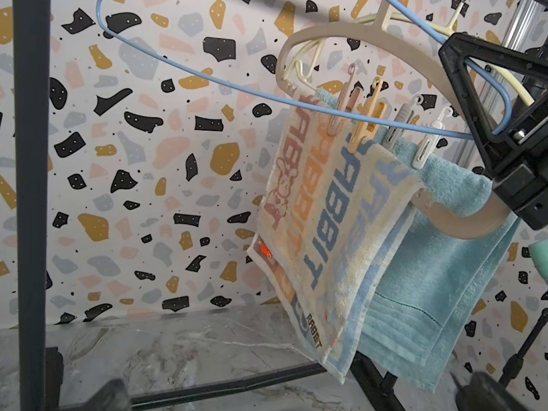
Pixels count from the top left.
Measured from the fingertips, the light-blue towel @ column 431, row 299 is 0.325 metres away.
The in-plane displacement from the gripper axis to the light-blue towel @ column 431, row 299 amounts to 0.141 metres to the right and 0.183 metres down.
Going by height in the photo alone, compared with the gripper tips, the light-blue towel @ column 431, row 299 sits higher.
